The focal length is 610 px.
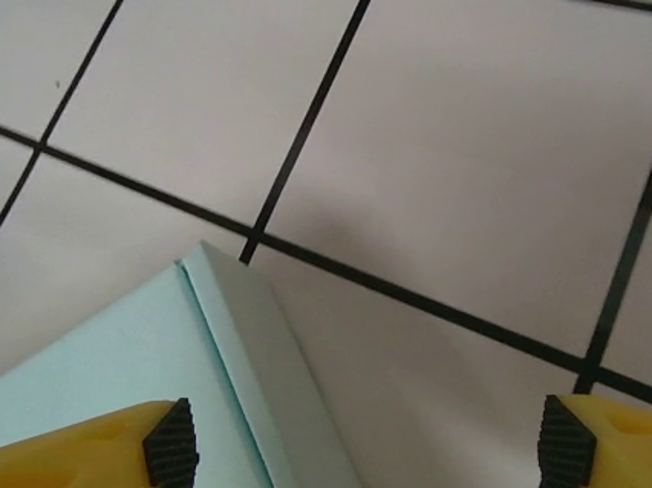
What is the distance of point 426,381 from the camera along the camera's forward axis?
15.7cm

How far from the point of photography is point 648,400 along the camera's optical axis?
13.9 cm

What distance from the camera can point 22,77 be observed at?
0.239 m

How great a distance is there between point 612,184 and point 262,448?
0.108 metres

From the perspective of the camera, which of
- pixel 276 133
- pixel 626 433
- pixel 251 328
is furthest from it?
pixel 276 133

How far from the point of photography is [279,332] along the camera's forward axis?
0.163 metres

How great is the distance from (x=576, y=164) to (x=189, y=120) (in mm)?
125

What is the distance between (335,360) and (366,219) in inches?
1.59

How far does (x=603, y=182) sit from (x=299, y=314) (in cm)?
9.0

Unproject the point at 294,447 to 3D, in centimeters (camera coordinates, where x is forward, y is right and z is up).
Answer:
(13.1, -0.7, -4.3)

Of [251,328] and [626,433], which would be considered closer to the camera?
[626,433]

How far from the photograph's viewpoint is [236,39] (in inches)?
8.16

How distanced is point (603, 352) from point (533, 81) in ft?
0.250

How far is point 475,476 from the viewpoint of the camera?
14.8 centimetres

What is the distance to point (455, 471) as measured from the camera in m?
0.150

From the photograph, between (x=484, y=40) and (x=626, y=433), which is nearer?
(x=626, y=433)

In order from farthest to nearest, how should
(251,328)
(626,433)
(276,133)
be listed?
(276,133) → (251,328) → (626,433)

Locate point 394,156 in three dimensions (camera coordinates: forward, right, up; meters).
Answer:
(0.176, 0.020, 0.026)

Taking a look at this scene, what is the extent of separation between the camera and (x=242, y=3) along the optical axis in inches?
8.28

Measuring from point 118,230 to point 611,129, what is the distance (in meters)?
0.155

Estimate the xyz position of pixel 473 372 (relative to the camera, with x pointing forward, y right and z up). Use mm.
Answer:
(154, 37, -32)

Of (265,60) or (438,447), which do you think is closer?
(438,447)

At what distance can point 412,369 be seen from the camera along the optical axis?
15.9 cm
